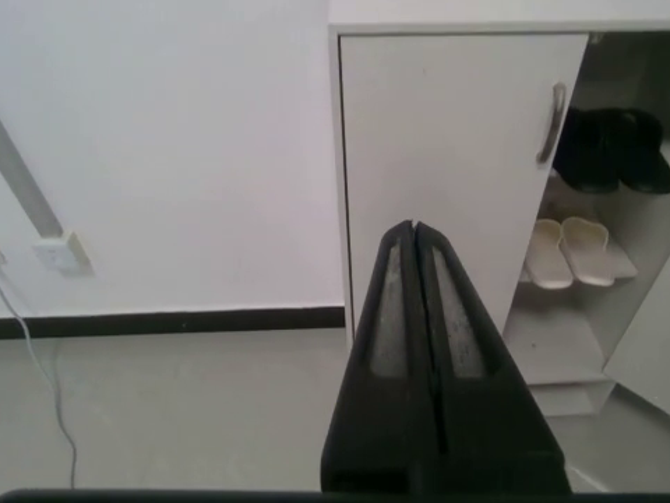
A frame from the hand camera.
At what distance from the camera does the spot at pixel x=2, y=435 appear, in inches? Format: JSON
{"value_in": 38.2}
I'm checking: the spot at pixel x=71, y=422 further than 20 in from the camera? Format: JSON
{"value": true}
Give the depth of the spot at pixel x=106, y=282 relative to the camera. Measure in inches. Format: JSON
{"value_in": 39.8}
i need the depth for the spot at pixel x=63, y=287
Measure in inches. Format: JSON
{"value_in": 40.1}
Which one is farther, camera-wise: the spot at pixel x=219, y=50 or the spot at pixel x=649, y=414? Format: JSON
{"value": "spot at pixel x=649, y=414"}
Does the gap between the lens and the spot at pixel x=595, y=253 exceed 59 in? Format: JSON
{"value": false}
